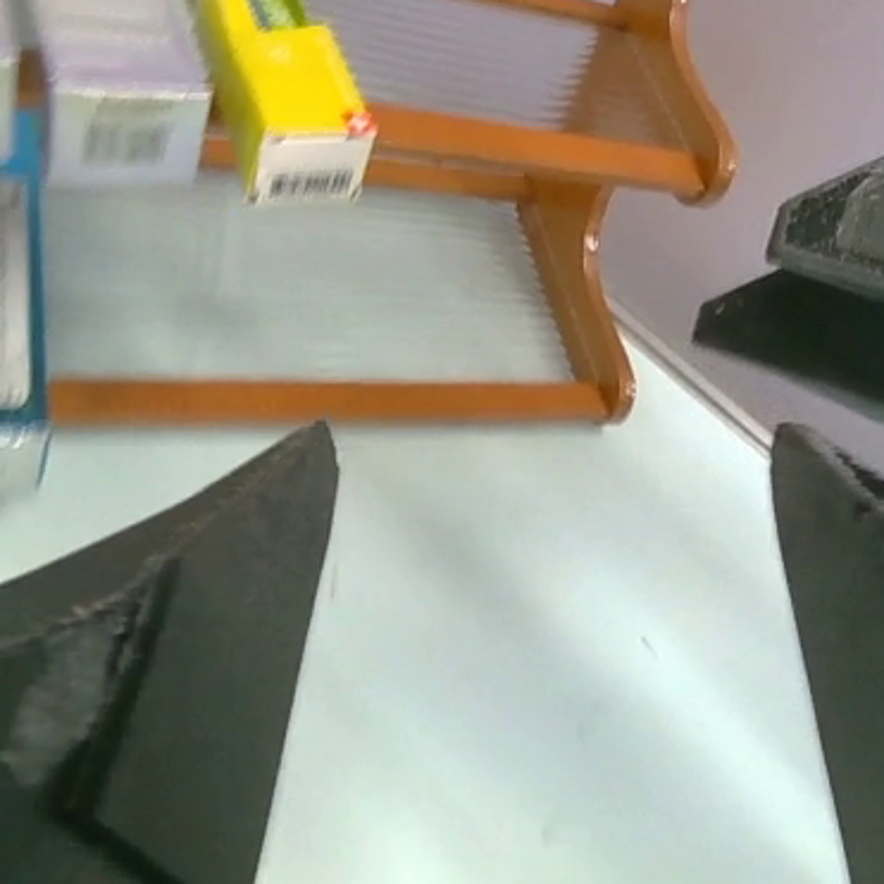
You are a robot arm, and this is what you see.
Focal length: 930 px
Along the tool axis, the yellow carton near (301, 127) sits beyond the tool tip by 16 centimeters.
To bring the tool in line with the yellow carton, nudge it left.
